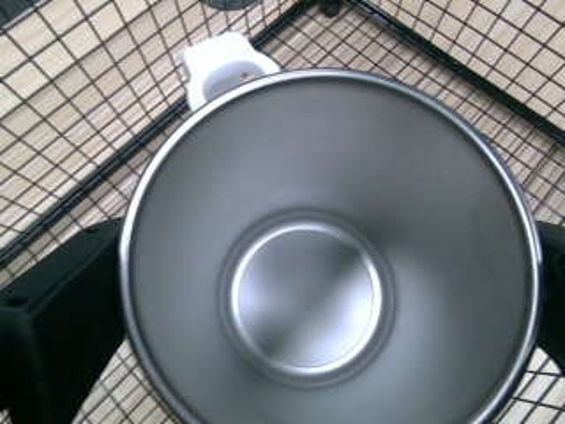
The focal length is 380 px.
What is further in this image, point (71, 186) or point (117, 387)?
point (71, 186)

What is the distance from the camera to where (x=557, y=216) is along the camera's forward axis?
0.193 metres

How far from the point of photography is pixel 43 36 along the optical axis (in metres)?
0.245

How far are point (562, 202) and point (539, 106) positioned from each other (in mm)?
57

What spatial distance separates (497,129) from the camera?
0.690 ft

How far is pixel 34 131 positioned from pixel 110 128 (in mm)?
43

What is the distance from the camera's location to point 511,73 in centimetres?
22.0

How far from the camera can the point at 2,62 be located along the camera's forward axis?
0.240 m

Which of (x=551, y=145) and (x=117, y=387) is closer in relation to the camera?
(x=117, y=387)

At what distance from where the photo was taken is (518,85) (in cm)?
21.0

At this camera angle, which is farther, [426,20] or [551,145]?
[426,20]

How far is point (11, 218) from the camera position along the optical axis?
20.2cm

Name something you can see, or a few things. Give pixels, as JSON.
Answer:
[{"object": "steel cup", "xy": [325, 257]}]

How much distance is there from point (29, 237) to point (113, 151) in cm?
6.1

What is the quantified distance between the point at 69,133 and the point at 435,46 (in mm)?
217

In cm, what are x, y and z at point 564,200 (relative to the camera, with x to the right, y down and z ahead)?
(14.7, -0.6, 19.5)

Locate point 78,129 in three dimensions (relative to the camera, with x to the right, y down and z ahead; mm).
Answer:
(-116, -47, 220)

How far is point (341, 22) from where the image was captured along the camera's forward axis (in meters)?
0.240
